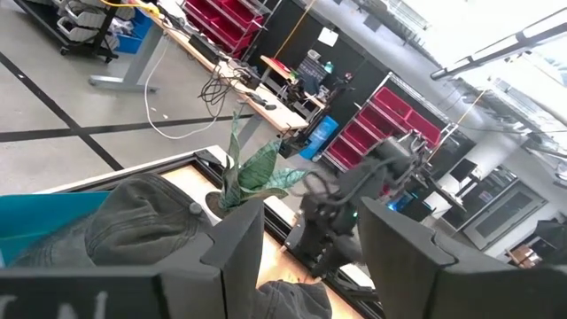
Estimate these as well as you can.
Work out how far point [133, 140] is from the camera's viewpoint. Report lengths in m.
2.203 m.
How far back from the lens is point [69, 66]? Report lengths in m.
2.425 m.
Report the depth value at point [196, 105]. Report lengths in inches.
135.4 in.
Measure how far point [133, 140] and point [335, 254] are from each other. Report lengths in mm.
2138 mm.
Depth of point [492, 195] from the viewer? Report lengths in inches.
172.9 in.
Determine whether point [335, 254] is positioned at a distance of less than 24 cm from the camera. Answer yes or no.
No.
